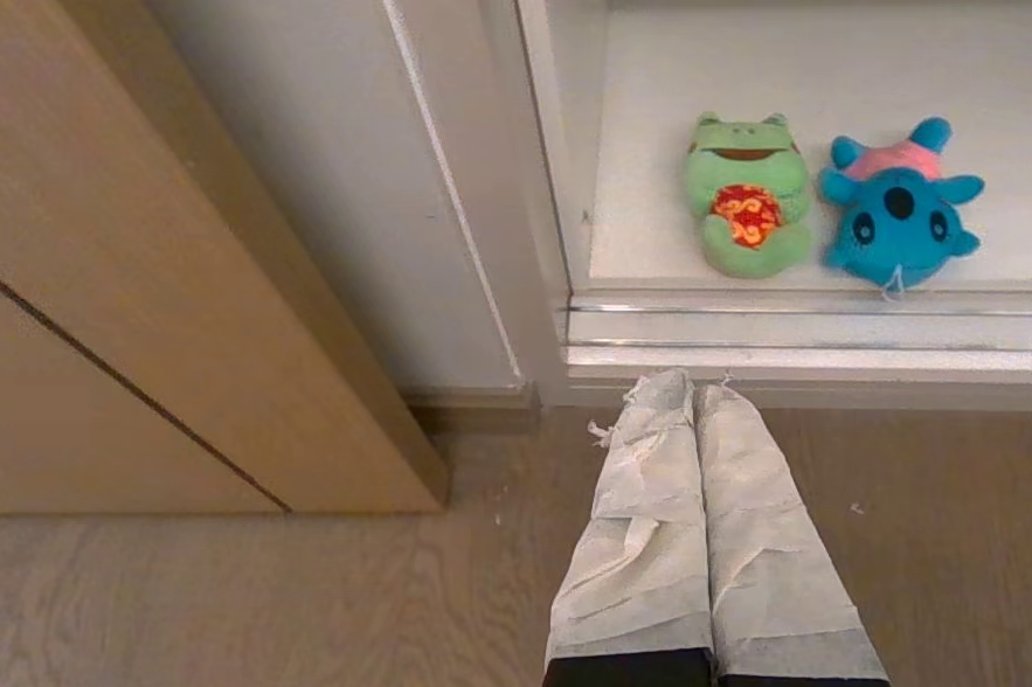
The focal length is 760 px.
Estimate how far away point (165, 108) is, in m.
0.326
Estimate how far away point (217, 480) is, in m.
0.681
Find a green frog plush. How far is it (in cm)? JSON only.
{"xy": [747, 193], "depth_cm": 74.6}
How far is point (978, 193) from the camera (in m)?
0.745
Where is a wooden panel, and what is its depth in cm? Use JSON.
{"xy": [99, 293], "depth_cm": 42.1}
